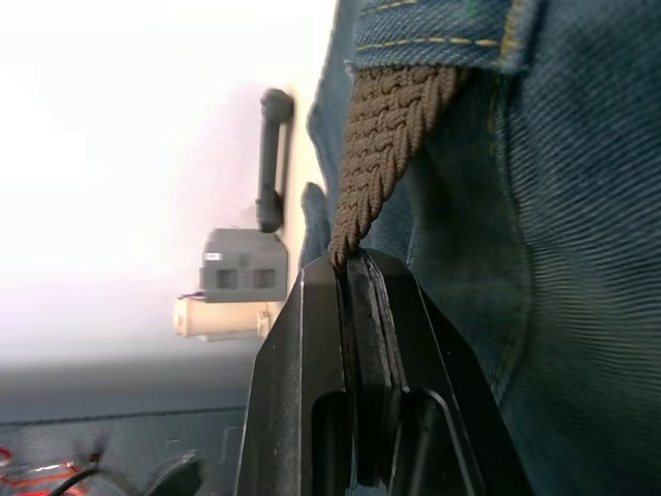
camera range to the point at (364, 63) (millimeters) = 77
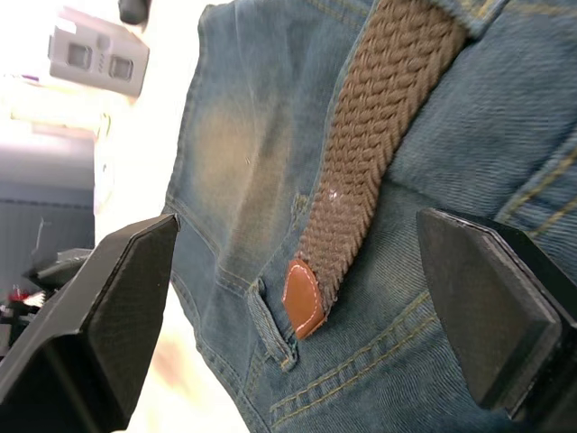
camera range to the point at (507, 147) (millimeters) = 86
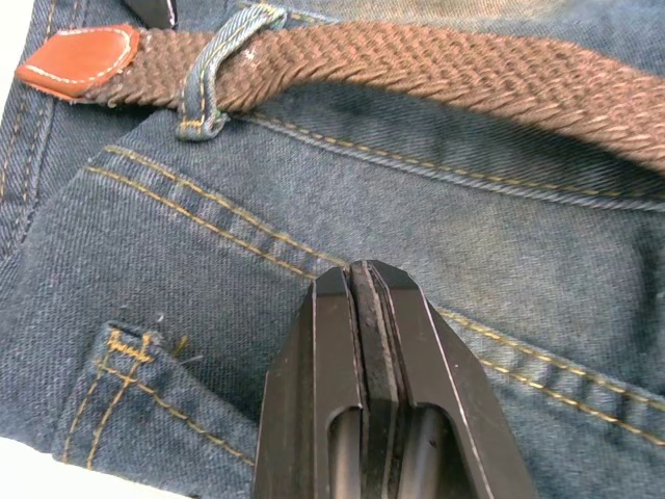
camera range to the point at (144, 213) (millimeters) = 97
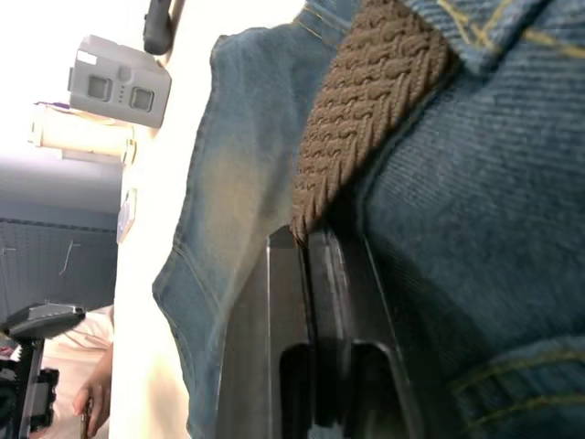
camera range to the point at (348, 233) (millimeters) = 79
